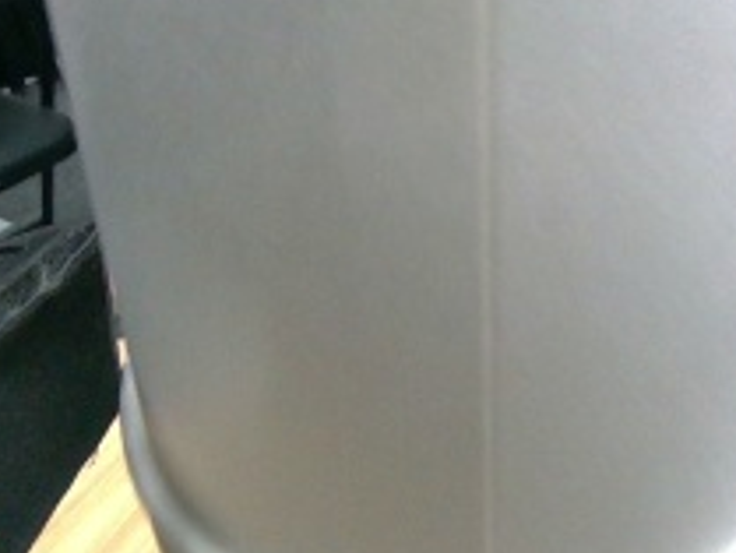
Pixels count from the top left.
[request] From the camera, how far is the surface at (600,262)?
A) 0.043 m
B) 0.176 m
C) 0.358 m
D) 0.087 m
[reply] A) 0.043 m
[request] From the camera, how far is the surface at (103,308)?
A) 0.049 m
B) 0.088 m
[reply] B) 0.088 m
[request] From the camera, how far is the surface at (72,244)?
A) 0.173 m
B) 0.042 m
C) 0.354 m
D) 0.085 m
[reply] D) 0.085 m
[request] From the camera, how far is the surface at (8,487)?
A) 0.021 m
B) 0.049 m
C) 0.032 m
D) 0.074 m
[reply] D) 0.074 m
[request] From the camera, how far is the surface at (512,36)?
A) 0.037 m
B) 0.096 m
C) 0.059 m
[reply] A) 0.037 m
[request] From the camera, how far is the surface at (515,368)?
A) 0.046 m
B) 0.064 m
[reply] A) 0.046 m
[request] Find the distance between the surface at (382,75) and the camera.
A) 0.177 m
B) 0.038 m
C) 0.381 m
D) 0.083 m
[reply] B) 0.038 m
